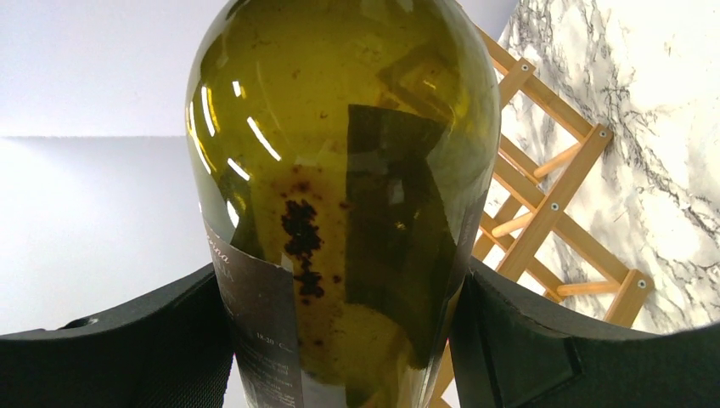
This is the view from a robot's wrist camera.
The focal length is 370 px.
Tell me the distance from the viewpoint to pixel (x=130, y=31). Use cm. 56.9 centimetres
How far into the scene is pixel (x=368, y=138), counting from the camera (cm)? 6.1 centimetres
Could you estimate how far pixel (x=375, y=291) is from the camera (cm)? 7.3 centimetres
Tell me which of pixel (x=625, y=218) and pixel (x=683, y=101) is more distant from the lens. Pixel (x=625, y=218)
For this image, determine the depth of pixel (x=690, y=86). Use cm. 29.9 centimetres
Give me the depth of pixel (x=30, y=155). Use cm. 71.0 centimetres
